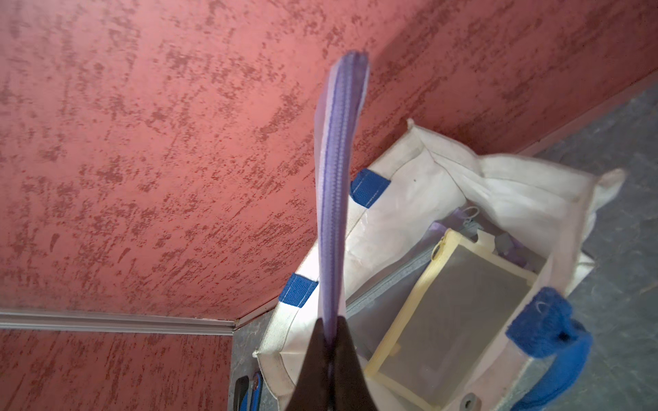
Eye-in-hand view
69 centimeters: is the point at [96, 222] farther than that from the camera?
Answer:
No.
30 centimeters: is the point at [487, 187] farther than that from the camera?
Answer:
No.
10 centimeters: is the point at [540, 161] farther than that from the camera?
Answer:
Yes.
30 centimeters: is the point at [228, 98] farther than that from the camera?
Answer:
No.
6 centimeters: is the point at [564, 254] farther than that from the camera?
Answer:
Yes.
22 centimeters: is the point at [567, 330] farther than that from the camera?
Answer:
No.
